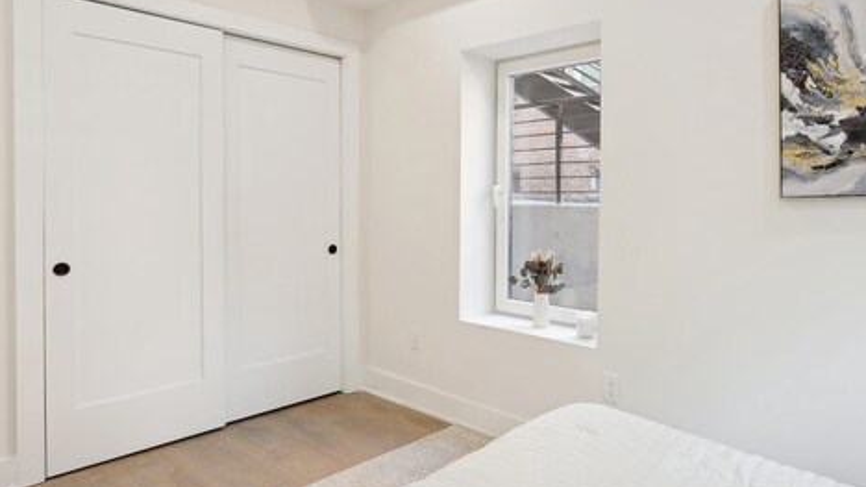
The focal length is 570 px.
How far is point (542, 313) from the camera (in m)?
2.896
